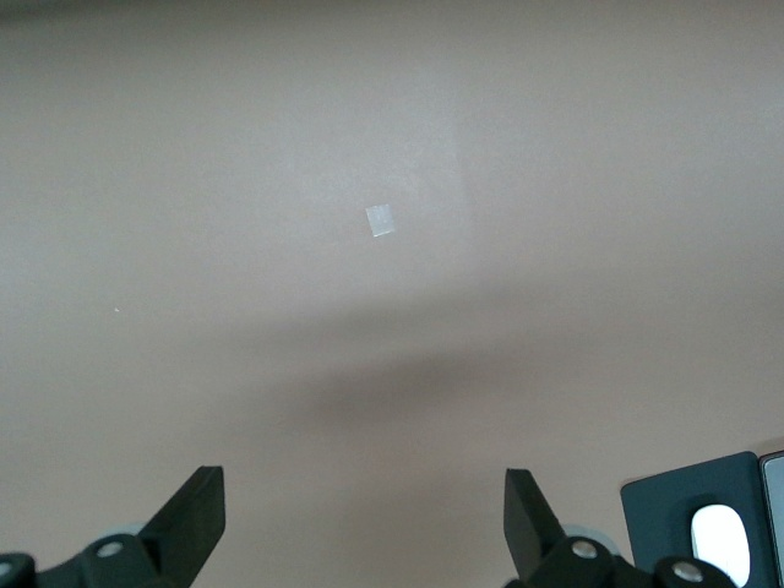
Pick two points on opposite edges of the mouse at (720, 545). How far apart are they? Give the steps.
True span: about 6.2 cm
Edge pixels: (694, 549), (747, 543)
Span in pixels = sqrt((747 - 694)^2 + (549 - 543)^2) = 53 px
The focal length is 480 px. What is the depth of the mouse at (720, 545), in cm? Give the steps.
Distance from the camera = focal length * true span / span in pixels = 480 * 6.2 / 53 = 56.2 cm
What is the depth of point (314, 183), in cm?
48.9
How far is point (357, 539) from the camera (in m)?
0.541
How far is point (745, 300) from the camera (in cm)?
51.9
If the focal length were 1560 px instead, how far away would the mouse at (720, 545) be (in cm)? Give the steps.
Distance from the camera = focal length * true span / span in pixels = 1560 * 6.2 / 53 = 182.5 cm
